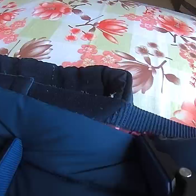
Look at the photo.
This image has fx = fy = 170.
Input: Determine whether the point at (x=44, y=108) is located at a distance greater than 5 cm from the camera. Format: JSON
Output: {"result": true}
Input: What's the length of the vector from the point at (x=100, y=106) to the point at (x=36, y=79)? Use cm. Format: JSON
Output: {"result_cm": 7.9}
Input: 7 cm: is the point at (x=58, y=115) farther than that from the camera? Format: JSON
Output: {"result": true}
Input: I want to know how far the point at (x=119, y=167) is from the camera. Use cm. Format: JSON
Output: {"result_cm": 11.5}
